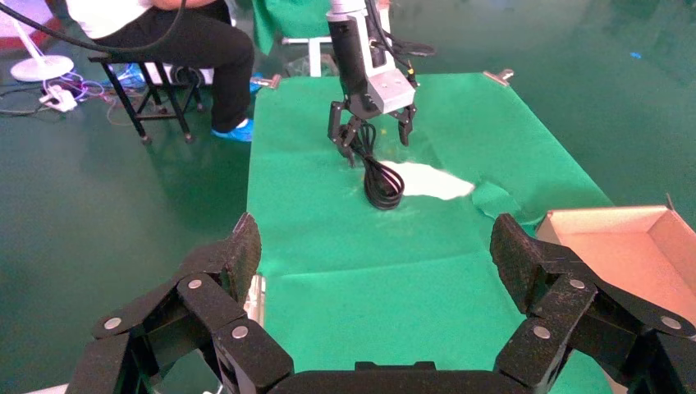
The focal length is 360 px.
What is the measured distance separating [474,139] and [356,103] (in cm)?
27.3

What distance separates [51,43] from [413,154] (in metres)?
2.588

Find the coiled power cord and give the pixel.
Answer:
(382,184)

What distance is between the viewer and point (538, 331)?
81 millimetres

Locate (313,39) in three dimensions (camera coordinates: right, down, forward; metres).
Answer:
(-0.163, -0.722, 1.598)

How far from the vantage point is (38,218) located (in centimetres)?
128.7

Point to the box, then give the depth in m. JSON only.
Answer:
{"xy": [636, 246], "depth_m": 0.499}

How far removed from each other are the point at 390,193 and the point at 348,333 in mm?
224

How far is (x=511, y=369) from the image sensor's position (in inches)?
2.82

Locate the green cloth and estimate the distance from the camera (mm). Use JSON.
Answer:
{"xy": [344, 237], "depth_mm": 502}

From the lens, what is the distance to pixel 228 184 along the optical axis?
4.701 feet

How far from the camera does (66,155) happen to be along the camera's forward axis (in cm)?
152.1

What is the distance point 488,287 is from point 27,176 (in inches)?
70.23

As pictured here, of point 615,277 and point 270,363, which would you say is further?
point 615,277

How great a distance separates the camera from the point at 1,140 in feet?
5.174

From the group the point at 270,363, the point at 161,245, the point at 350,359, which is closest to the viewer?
the point at 270,363

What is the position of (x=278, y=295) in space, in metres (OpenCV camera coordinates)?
(-0.088, 0.116, 0.438)

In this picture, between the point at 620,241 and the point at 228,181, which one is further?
the point at 228,181

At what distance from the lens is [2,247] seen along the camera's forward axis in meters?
1.199

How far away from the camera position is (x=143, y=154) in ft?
5.023
